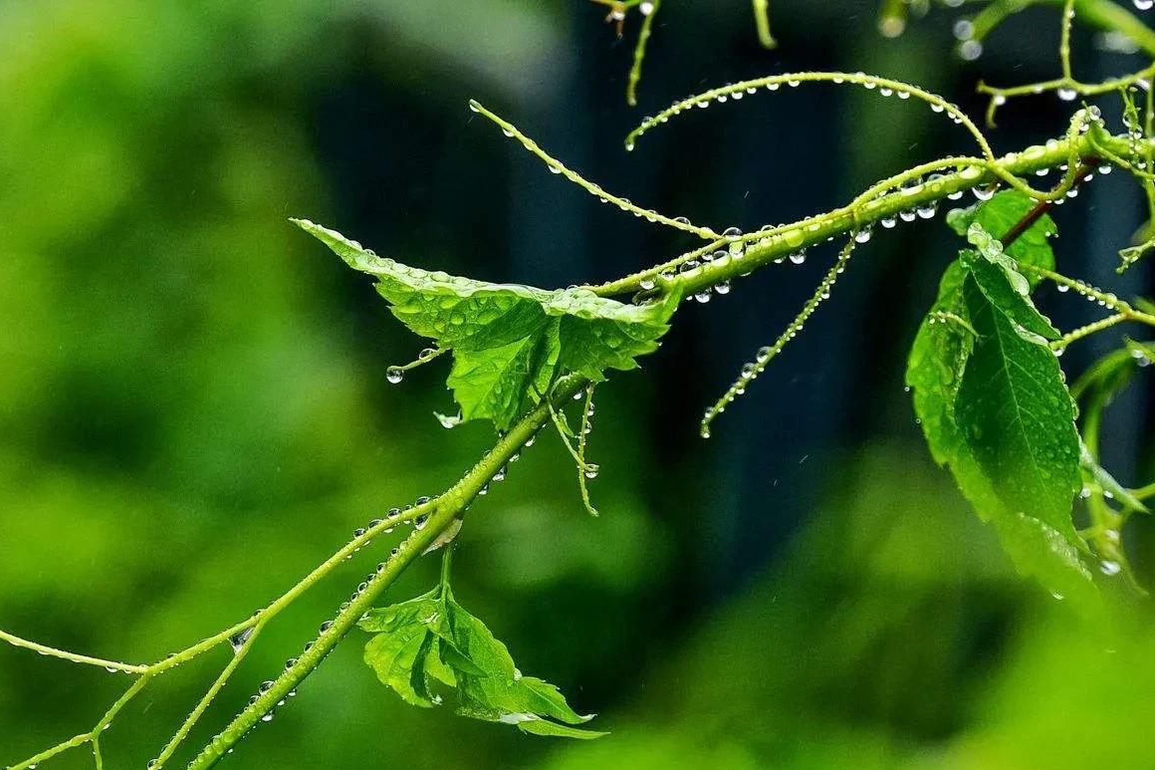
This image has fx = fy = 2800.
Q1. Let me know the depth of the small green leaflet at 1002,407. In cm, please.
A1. It's roughly 29.4 centimetres from the lens.

